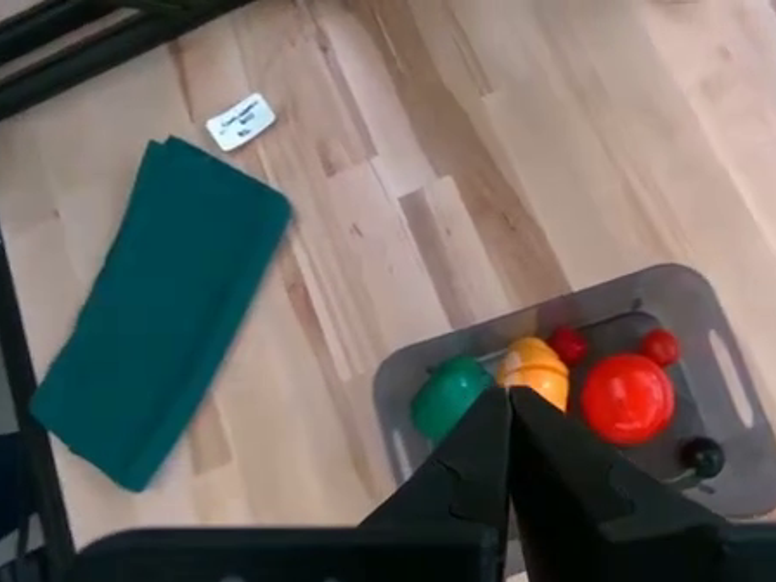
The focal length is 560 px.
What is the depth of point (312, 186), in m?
0.43
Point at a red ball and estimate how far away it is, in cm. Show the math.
Pixel: (627, 397)
Edges: (581, 400), (674, 400)
Span in pixels = 674 - 581 = 93 px
True span ~ 5.4 cm
Distance = focal length * true span / span in pixels = 560 * 5.4 / 93 = 32.5 cm
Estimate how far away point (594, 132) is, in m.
0.41
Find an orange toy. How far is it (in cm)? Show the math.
Pixel: (530, 366)
Edges: (507, 357), (569, 382)
Span in pixels = sqrt((569 - 507)**2 + (382 - 357)**2) = 67 px
True span ~ 4.1 cm
Distance = focal length * true span / span in pixels = 560 * 4.1 / 67 = 34.3 cm
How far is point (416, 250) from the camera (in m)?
0.41
